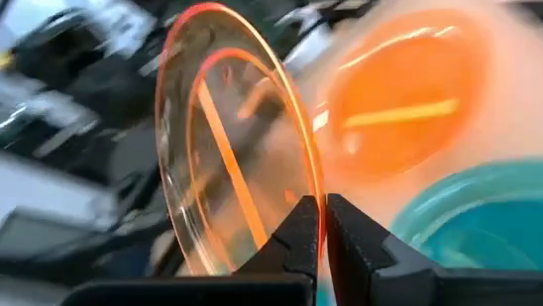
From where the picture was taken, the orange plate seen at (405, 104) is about 24.9 centimeters away.
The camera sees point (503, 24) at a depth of 21.3 centimeters.
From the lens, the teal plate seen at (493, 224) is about 16.6 centimeters away.
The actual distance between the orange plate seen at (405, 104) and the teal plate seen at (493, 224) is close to 11.5 centimeters.
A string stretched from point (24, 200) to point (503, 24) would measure 379.6 centimeters.
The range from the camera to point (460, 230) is 17.7 centimeters.
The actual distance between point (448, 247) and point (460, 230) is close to 1.2 centimeters.
